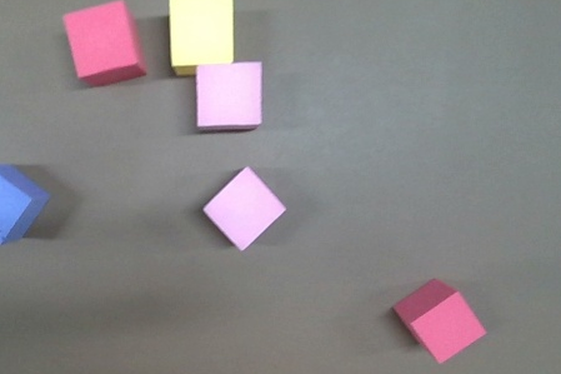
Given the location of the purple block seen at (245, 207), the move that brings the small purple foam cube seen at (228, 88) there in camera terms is 1.8 centimeters right, 11.5 centimeters down and 2.0 centimeters forward.
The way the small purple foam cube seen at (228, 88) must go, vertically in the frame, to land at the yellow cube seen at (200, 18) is up.
